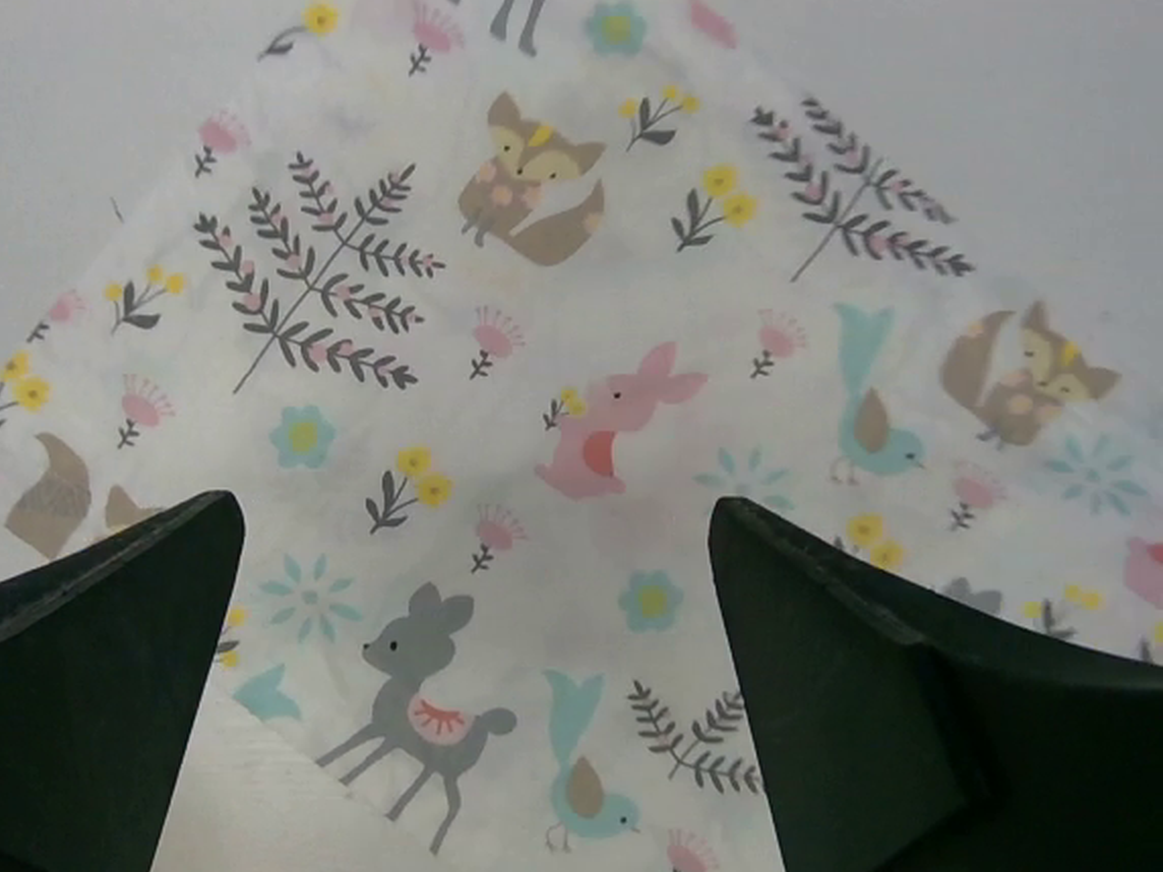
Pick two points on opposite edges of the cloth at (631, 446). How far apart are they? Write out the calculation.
Physical span: about 34.7 cm
Edge pixels: (352, 787), (875, 149)
Span in pixels = sqrt((875 - 352)^2 + (787 - 149)^2) = 825 px
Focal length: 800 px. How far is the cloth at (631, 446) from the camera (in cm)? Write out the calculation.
Distance from the camera = focal length * physical span / span in pixels = 800 * 34.7 / 825 = 33.6 cm
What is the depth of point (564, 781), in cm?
33.0
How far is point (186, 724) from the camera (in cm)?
12.3
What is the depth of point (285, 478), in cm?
32.6
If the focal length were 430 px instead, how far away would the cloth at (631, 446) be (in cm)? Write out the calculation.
Distance from the camera = focal length * physical span / span in pixels = 430 * 34.7 / 825 = 18.1 cm
